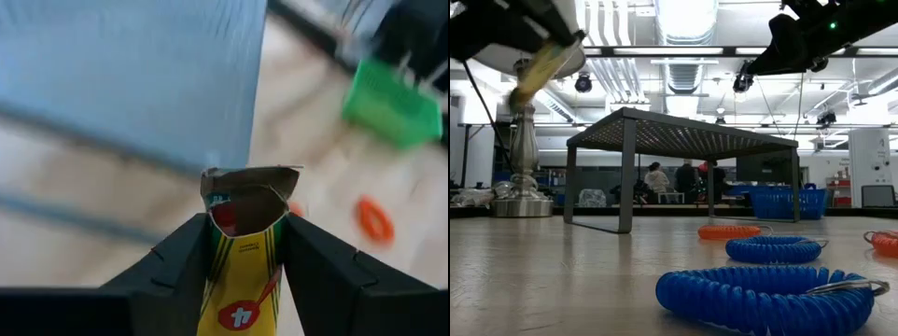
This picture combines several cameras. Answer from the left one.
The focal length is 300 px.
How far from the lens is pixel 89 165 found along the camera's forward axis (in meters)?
0.31

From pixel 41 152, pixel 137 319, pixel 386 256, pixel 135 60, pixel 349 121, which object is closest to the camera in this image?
pixel 137 319

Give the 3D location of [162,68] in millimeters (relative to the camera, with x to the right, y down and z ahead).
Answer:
(-43, -70, 212)

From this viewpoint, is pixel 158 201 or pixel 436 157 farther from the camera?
pixel 436 157

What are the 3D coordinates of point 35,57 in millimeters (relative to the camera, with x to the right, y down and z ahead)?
(-114, -66, 178)

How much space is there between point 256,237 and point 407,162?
0.51 m

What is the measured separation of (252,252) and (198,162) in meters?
0.09

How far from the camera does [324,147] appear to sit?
45.3cm

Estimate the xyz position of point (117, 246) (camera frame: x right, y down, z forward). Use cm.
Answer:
(-9.8, 7.2, 27.5)

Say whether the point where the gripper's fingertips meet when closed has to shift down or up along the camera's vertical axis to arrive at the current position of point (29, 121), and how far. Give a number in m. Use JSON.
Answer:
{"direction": "up", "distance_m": 0.045}

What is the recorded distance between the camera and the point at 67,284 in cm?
24.3

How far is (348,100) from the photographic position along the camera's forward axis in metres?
0.48

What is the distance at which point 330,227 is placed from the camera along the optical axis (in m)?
0.37

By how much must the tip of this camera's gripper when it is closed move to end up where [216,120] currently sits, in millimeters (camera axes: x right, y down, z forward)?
(-13, -51, 91)

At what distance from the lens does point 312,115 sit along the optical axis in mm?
490

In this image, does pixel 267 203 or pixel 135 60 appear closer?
pixel 267 203

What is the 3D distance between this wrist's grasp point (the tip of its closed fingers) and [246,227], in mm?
17

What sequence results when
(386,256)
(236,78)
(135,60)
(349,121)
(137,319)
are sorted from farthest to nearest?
(349,121) → (386,256) → (236,78) → (135,60) → (137,319)

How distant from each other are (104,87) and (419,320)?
0.613 ft

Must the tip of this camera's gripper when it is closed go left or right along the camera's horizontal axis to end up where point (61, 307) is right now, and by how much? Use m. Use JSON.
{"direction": "left", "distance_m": 0.027}

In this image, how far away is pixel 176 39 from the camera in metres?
0.24

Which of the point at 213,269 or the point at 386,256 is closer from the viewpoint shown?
the point at 213,269

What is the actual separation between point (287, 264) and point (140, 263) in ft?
0.16

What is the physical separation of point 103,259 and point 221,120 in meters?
0.17

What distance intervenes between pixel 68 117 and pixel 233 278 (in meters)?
0.13

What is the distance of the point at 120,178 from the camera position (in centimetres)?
31.5

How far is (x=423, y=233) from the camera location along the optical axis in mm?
421
